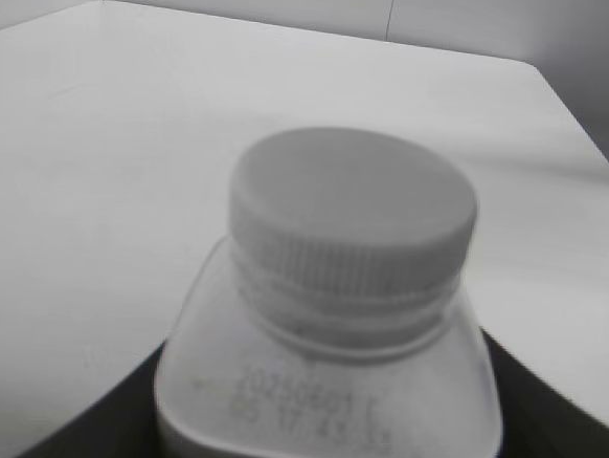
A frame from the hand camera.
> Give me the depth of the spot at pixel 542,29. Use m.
I'd estimate 0.568 metres.
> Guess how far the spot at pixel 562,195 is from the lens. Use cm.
Roughly 32.2 centimetres.
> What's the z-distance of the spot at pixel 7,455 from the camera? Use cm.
That's 15.8 centimetres.
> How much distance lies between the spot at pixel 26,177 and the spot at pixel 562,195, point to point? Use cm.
That's roughly 31.7 centimetres.
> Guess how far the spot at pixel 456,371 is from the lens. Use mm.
It's about 108 millimetres away.
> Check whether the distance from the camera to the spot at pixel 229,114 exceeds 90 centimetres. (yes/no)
No
